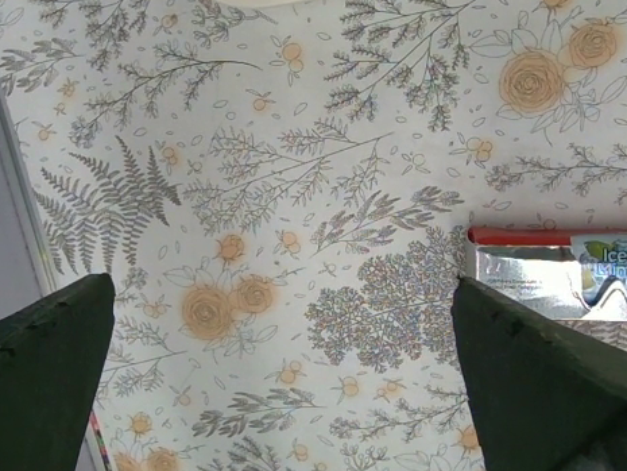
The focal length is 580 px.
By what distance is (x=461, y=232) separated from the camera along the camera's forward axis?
39.8cm

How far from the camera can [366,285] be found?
0.418 meters

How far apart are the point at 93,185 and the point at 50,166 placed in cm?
4.0

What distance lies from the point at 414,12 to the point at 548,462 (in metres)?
0.333

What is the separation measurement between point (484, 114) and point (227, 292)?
0.223m

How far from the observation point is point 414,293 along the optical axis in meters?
0.412

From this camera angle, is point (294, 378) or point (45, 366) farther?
point (294, 378)

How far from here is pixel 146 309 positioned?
0.455 meters

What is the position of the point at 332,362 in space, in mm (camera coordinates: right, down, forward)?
(13, 93, 435)

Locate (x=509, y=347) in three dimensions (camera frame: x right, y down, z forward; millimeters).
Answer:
(36, 21, 110)

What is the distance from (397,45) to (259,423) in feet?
0.979

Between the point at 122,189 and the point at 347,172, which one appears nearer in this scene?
the point at 347,172

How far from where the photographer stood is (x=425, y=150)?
1.282 ft

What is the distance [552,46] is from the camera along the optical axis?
363 millimetres

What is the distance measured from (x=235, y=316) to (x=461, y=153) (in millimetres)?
203

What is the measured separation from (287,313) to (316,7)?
0.218m

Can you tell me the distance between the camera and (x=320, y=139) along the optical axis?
40.2 cm

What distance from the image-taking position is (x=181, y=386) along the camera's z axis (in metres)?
0.463

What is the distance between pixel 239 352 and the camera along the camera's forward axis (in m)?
0.448

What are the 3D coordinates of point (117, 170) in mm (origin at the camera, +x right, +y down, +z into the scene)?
(-150, -50, 435)

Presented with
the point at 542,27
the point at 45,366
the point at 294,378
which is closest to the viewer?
the point at 45,366

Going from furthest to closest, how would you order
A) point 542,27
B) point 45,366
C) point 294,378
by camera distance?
point 294,378
point 542,27
point 45,366

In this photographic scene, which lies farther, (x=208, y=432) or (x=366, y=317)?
(x=208, y=432)
